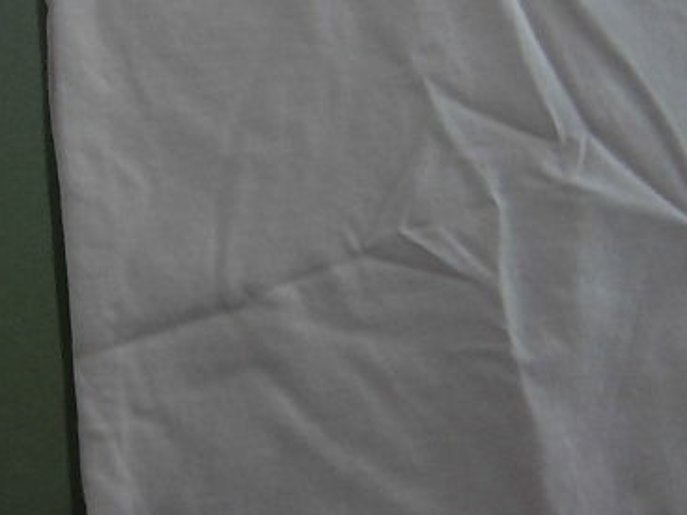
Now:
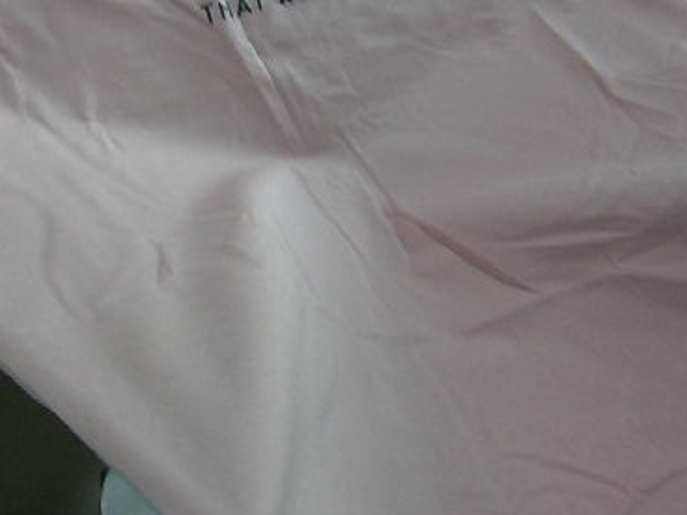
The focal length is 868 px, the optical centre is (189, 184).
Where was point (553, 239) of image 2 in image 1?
out of view
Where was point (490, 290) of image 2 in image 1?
out of view
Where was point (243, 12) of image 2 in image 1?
out of view
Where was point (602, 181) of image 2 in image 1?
out of view
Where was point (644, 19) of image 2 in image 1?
out of view
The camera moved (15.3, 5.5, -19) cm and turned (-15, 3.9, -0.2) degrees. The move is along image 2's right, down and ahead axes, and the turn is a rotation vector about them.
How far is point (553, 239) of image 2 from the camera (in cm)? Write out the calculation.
Same point in image 1: out of view, so can't triangulate
Depth ≈ 44.1 cm
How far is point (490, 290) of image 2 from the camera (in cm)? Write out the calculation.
Same point in image 1: out of view, so can't triangulate
Depth ≈ 43.7 cm
